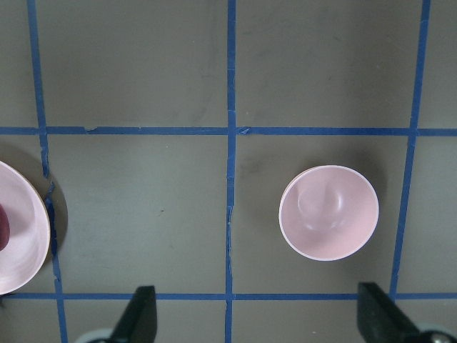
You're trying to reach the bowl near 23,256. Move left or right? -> left
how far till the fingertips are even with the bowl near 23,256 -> approximately 28.5 centimeters
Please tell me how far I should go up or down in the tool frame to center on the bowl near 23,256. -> down: 8.9 centimeters
